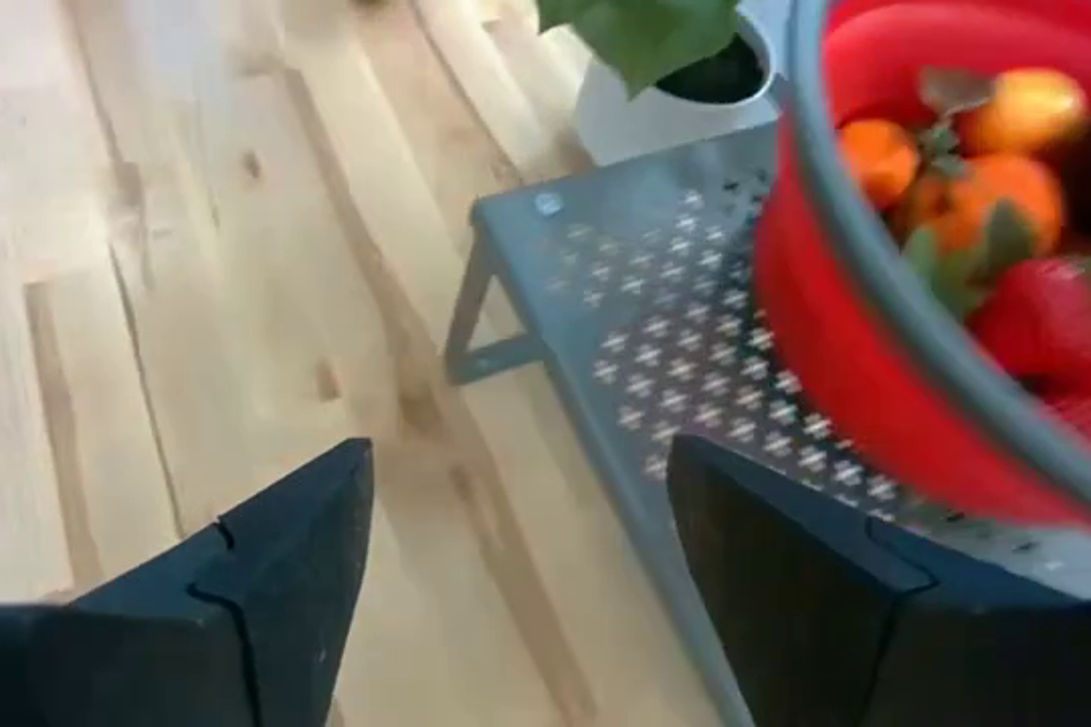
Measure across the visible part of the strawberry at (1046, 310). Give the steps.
Physical size ≈ 3.3 cm
Edge pixels: (1046, 259), (1046, 382)
Apparent size = 382 − 259 = 123 px
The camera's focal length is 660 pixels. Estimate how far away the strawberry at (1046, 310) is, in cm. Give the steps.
Distance from the camera = focal length × physical size ÷ apparent size = 660 × 3.3 ÷ 123 = 17.7 cm
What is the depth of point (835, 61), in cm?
19.5
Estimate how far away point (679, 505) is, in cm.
10.3
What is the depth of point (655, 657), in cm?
29.6
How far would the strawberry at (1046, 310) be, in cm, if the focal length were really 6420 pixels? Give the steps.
Distance from the camera = focal length × physical size ÷ apparent size = 6420 × 3.3 ÷ 123 = 172.2 cm
